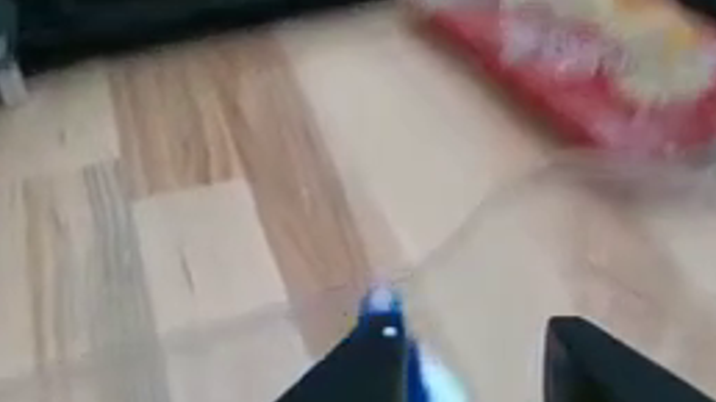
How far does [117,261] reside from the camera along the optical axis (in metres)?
0.324

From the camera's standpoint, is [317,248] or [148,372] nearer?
[148,372]

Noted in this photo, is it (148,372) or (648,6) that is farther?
(648,6)

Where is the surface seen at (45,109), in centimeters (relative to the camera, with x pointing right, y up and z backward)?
(-13.5, 4.0, -39.8)

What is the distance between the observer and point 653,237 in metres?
0.317

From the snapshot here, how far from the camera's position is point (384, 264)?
0.316 meters

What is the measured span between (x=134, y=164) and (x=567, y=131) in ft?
0.569

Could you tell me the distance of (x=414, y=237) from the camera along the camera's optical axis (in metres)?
0.325

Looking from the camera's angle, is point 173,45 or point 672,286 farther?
point 173,45

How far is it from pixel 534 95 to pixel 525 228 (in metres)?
0.067

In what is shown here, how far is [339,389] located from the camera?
0.270ft

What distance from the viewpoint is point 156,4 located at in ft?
1.417

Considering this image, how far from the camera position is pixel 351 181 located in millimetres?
351

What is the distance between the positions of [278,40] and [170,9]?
0.052 meters

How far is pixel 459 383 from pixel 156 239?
4.92 inches

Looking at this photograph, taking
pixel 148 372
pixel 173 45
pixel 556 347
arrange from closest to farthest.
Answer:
pixel 556 347, pixel 148 372, pixel 173 45

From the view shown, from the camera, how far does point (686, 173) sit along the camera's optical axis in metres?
0.337

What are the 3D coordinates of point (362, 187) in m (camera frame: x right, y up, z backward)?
(0.002, 0.005, -0.348)

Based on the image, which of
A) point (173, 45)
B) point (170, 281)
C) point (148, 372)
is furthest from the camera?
point (173, 45)

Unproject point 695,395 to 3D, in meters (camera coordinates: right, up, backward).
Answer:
(0.031, -0.018, -0.081)

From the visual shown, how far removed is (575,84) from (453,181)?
6.7 centimetres

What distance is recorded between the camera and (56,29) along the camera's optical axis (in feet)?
1.361

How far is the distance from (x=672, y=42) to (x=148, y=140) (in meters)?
0.227
